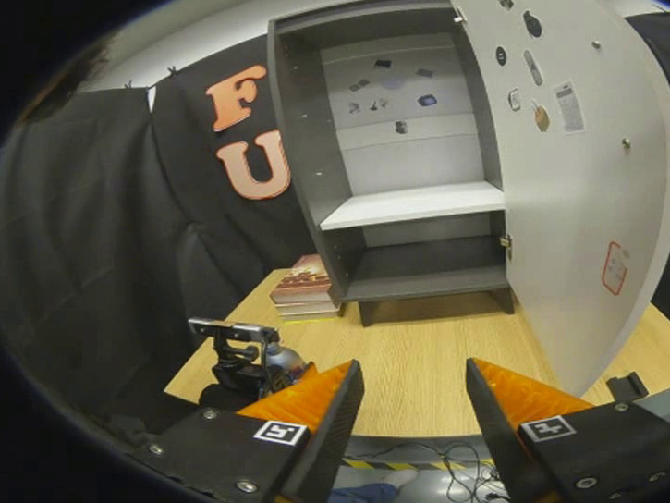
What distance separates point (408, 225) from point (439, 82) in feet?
1.80

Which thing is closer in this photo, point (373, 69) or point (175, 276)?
point (373, 69)

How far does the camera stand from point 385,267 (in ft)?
2.61

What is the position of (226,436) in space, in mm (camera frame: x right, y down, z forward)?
(-43, 66, 64)

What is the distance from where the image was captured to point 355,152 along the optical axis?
825 millimetres

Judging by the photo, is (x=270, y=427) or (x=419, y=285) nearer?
(x=270, y=427)

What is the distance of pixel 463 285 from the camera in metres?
0.61

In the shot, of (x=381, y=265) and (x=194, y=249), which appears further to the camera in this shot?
(x=194, y=249)

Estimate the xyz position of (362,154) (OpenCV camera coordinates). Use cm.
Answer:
(7.1, -34.1, 82.4)

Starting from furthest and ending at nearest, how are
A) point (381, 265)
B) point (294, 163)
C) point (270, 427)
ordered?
1. point (381, 265)
2. point (294, 163)
3. point (270, 427)

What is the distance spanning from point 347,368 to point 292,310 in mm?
676

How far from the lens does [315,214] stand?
0.60 meters

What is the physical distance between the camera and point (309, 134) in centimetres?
58.6

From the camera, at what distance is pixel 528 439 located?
48mm

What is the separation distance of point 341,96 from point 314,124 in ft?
0.76

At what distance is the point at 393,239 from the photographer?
935mm

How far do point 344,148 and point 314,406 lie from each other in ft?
2.78

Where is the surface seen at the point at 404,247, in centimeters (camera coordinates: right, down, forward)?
(22.6, -1.6, 90.0)

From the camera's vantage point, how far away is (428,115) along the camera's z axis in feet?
2.32

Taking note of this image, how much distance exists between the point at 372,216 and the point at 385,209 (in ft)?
0.21

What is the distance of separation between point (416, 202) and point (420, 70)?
0.49 meters

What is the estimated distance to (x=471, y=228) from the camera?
33.12 inches

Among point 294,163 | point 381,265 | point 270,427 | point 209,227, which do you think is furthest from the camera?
point 209,227
